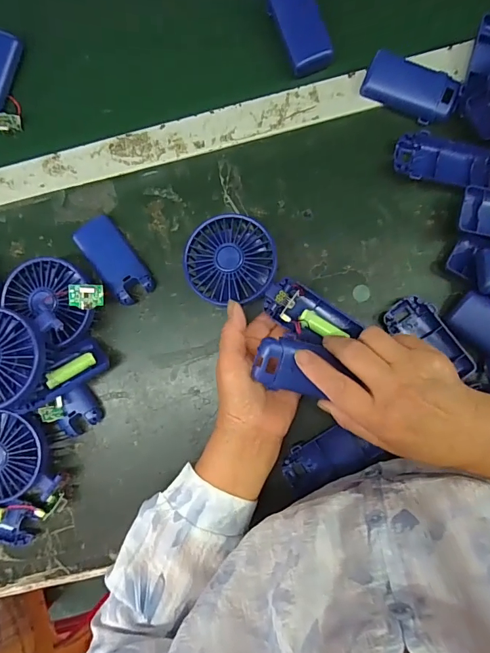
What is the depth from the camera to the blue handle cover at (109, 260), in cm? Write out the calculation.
Opposite edges: (80, 226), (136, 301)
Real size across the view ≈ 9.7 cm
Size in the image = √((136 - 80)² + (301 - 226)²) = 94 px
Focal length ≈ 420 px
Distance = focal length × real size / size in the image = 420 × 9.7 / 94 = 43.3 cm
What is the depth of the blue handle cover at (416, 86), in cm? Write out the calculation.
Opposite edges: (366, 71), (455, 106)
Real size across the view ≈ 9.6 cm
Size in the image = √((455 - 366)² + (106 - 71)²) = 96 px
Distance = focal length × real size / size in the image = 420 × 9.6 / 96 = 42.0 cm
